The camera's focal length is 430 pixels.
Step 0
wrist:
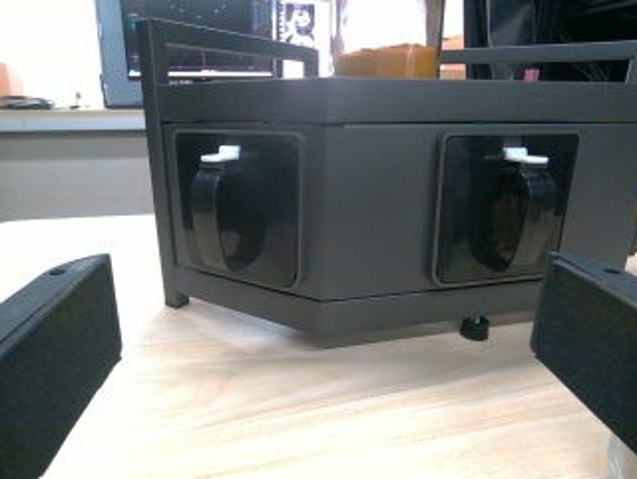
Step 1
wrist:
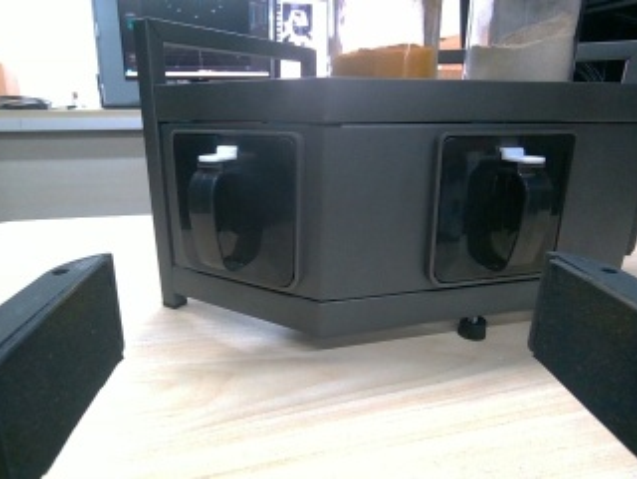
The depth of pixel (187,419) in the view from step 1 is 158mm.
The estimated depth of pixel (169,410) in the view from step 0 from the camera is 164mm.
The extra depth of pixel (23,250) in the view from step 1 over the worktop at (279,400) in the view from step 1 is 170mm.
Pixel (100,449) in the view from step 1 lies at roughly 141mm from the camera.
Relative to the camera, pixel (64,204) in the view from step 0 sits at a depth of 1440mm.
